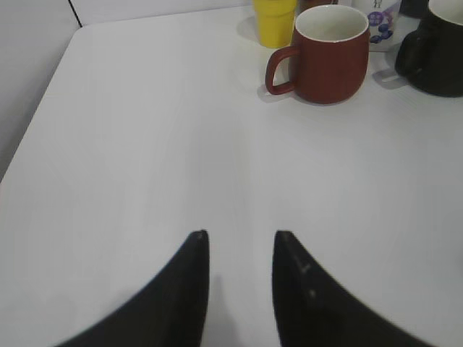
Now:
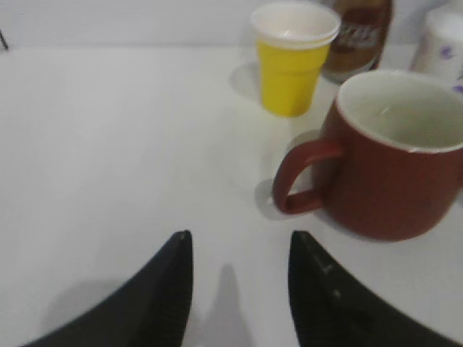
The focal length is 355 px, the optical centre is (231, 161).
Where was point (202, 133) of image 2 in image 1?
[221, 63]
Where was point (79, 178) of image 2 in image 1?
[152, 94]
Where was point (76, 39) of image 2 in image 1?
[127, 14]
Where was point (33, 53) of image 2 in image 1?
[100, 27]
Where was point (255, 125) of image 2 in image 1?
[255, 55]
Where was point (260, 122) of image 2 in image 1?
[258, 53]
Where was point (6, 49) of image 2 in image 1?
[81, 27]
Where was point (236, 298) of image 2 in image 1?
[249, 136]
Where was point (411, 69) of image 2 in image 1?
[351, 5]
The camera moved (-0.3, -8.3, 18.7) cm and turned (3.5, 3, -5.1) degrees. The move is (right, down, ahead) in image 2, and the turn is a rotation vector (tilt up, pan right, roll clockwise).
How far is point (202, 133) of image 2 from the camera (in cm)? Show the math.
In image 1: (221, 63)
Lens distortion: small
Without the rotation = (221, 63) rotated by (-3.5, -3, 5.1) degrees = (210, 84)
Parallax in y = 84 − 133 = -49 px
Pixels from centre = 84 − 161 = -77 px
Depth = (focal length × move down − pixels from centre × move ahead) ÷ parallax = (355 × (-8.3) − (-77) × 18.7) ÷ (-49) = (-2946.5 − (-1439.9)) ÷ (-49) = -1506.6 ÷ (-49) = 30.7 cm
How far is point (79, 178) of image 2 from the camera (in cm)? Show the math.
In image 1: (152, 94)
Lens distortion: small
Without the rotation = (152, 94) rotated by (-3.5, -3, 5.1) degrees = (139, 108)
Parallax in y = 108 − 178 = -70 px
Pixels from centre = 108 − 161 = -53 px
Depth = (focal length × move down − pixels from centre × move ahead) ÷ parallax = (355 × (-8.3) − (-53) × 18.7) ÷ (-70) = (-2946.5 − (-991.1)) ÷ (-70) = -1955.4 ÷ (-70) = 27.9 cm
